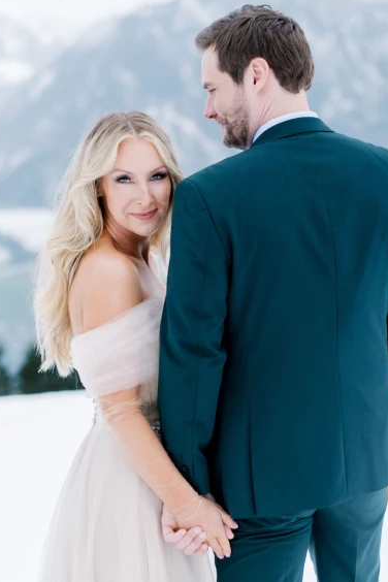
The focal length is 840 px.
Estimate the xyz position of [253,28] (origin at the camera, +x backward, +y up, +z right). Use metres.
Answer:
(-1.49, 0.46, 0.10)

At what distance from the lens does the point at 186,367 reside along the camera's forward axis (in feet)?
4.74

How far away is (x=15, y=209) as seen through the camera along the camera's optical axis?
32.4 ft

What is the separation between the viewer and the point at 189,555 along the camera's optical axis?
68.2 inches

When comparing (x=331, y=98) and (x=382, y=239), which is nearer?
(x=382, y=239)

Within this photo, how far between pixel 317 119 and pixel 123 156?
41 centimetres

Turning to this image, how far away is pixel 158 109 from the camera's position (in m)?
10.4

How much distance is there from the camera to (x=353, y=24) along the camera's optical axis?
10985mm

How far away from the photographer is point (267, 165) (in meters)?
1.44

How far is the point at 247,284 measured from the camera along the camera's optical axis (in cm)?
143

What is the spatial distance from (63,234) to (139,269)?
0.18m

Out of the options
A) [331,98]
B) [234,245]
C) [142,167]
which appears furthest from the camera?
[331,98]

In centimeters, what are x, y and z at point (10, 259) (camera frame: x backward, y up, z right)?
(-964, 36, -209)

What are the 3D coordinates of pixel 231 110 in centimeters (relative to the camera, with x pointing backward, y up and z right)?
(-155, 33, 7)

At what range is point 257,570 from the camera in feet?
4.99

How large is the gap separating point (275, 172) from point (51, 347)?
687mm

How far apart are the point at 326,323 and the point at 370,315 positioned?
4.3 inches

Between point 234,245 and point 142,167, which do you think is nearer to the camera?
point 234,245

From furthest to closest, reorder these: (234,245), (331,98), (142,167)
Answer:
1. (331,98)
2. (142,167)
3. (234,245)

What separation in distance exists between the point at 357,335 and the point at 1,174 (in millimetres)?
8954

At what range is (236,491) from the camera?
1.50m

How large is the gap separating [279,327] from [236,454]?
25 cm
